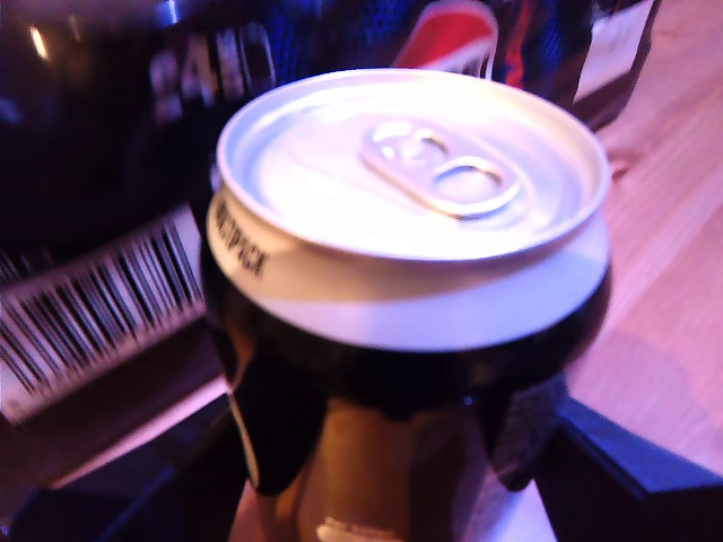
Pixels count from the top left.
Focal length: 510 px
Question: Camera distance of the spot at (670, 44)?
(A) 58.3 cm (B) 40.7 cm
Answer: (B) 40.7 cm

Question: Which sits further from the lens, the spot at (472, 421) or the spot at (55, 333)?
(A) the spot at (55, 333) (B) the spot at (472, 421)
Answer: (A) the spot at (55, 333)

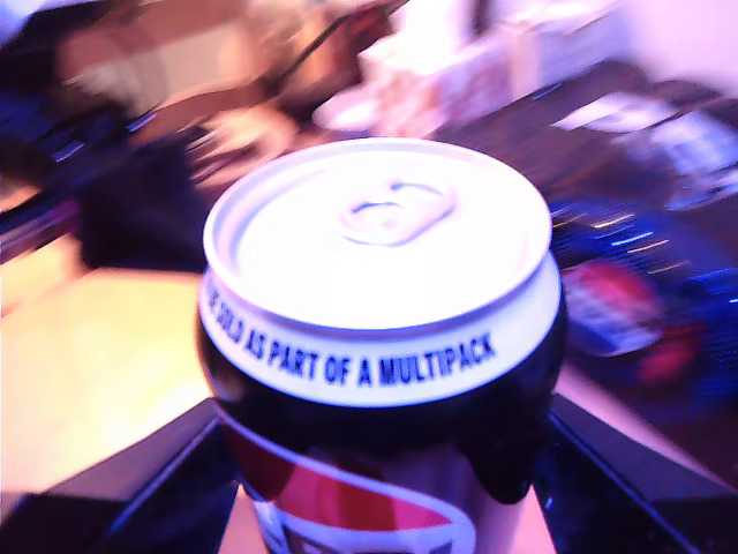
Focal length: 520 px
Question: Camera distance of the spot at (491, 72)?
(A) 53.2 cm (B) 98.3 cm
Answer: (A) 53.2 cm

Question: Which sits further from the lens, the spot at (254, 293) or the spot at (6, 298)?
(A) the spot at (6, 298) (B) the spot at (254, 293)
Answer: (A) the spot at (6, 298)

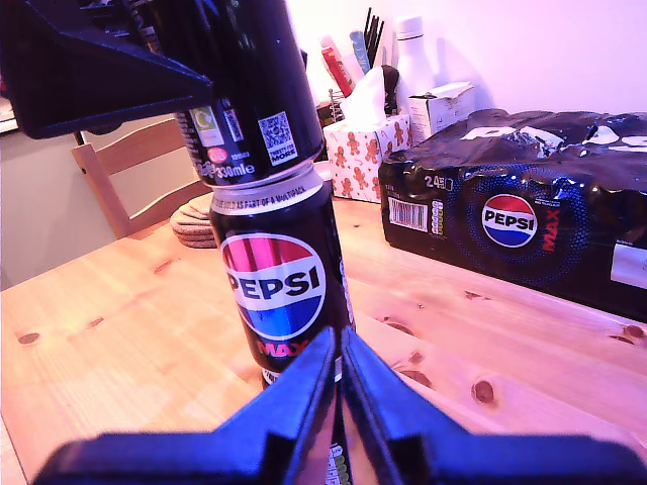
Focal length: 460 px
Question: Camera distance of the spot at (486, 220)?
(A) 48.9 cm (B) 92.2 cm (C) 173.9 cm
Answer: (A) 48.9 cm

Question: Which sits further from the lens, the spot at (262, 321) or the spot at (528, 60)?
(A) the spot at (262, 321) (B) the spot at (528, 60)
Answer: (B) the spot at (528, 60)

